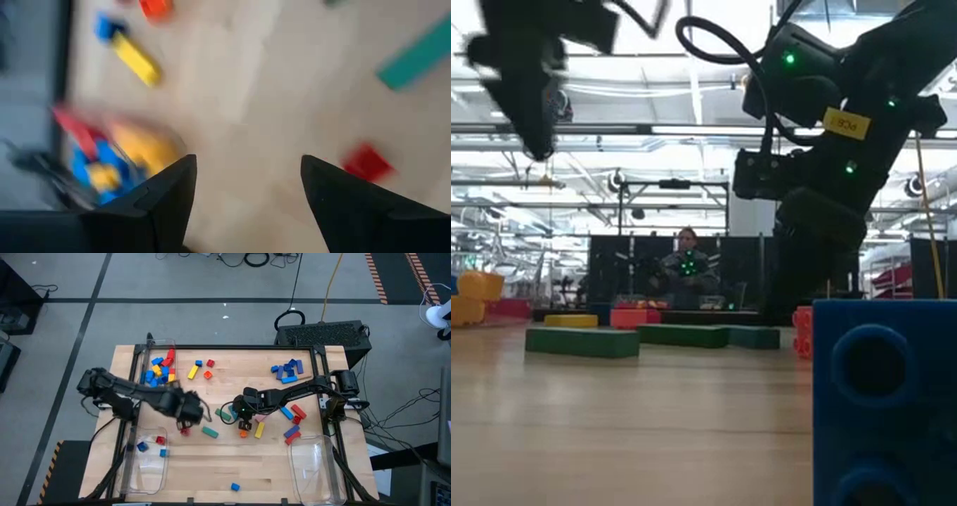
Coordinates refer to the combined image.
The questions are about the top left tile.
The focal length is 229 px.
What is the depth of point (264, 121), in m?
0.261
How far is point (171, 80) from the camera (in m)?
0.301
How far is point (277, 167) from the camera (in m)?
0.266
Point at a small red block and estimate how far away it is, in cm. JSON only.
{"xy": [366, 162], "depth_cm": 21.9}
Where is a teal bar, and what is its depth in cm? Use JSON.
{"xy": [416, 55], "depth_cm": 18.6}
